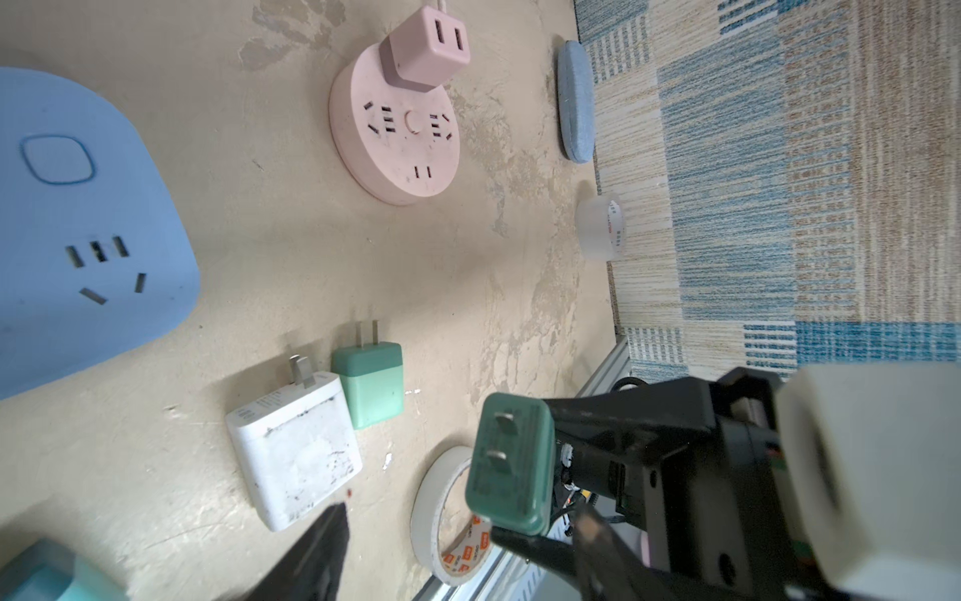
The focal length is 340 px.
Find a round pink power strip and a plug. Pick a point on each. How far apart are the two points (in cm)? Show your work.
Round pink power strip: pixel (395, 132), depth ≈ 23.3 cm
Plug: pixel (368, 366), depth ≈ 21.3 cm
Difference in the image plane ≈ 14.8 cm
Depth difference = 23.3 - 21.3 = 2.0 cm
Total distance = sqrt(difference in the image plane^2 + depth difference^2) = sqrt(14.8^2 + 2.0^2) = 14.9 cm
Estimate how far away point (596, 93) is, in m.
0.609
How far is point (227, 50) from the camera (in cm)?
18.6
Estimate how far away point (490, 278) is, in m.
0.354
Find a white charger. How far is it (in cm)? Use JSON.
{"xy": [292, 432], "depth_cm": 17.3}
